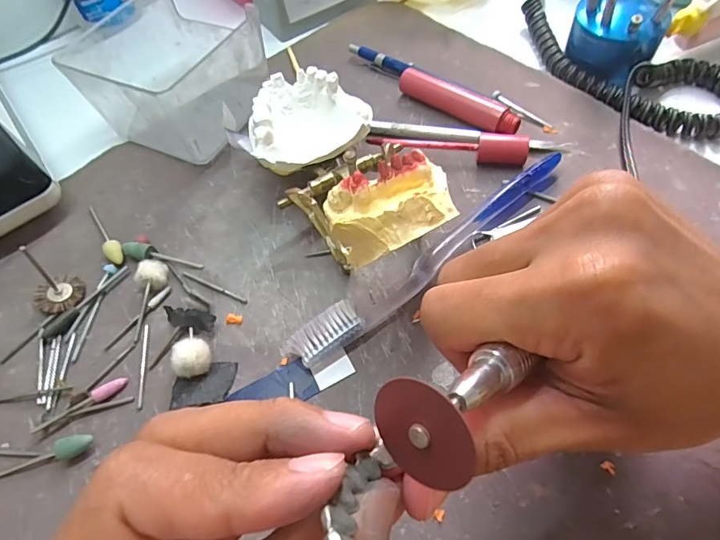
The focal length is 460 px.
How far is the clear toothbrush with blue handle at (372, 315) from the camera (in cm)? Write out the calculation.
Opposite edges: (288, 355), (559, 163)
True span ~ 17.9 cm
Span in the image = sqrt((559 - 288)**2 + (355 - 163)**2) = 332 px
Distance = focal length * true span / span in the image = 460 * 17.9 / 332 = 24.8 cm
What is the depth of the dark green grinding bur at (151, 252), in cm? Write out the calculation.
Opposite edges: (122, 249), (202, 264)
True span ~ 4.7 cm
Span in the image = sqrt((202 - 122)**2 + (264 - 249)**2) = 81 px
Distance = focal length * true span / span in the image = 460 * 4.7 / 81 = 26.7 cm
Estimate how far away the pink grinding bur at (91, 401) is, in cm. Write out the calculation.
Opposite edges: (32, 428), (126, 385)
True span ~ 5.0 cm
Span in the image = sqrt((126 - 32)**2 + (428 - 385)**2) = 103 px
Distance = focal length * true span / span in the image = 460 * 5.0 / 103 = 22.3 cm
